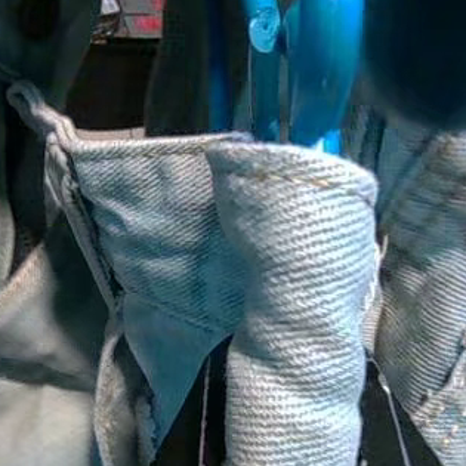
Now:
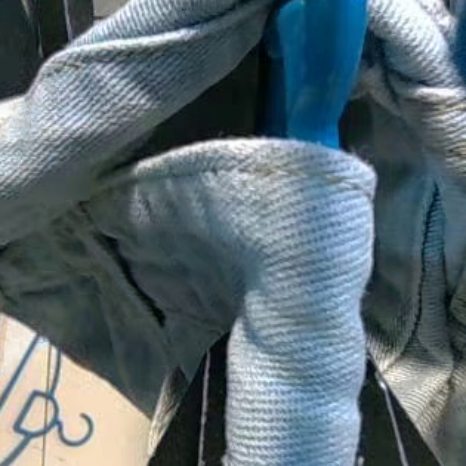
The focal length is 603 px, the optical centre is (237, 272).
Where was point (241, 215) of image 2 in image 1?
moved
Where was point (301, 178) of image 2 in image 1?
moved
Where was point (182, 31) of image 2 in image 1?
out of view
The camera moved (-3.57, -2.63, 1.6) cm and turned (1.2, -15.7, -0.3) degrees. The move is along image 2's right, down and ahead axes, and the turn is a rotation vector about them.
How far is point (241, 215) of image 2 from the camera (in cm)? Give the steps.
Same point in image 1: it moved, so can't triangulate
Depth ≈ 6.8 cm
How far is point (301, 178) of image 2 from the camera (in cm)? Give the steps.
Same point in image 1: it moved, so can't triangulate
Depth ≈ 6.4 cm
